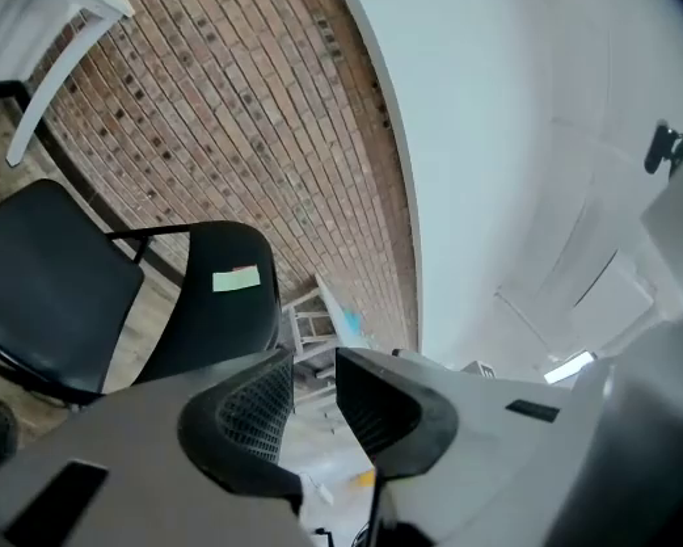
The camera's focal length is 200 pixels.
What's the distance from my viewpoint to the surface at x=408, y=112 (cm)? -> 65.3 centimeters or so.
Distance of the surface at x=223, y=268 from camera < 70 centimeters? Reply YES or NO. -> YES
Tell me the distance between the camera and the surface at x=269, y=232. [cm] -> About 94.0 centimeters from the camera.
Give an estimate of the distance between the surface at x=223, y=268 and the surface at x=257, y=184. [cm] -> Estimated: 61.8 centimeters.
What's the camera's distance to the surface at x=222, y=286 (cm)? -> Its depth is about 27.9 centimeters.
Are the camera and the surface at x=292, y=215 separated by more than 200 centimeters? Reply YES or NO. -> NO
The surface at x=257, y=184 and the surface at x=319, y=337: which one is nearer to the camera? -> The surface at x=257, y=184.
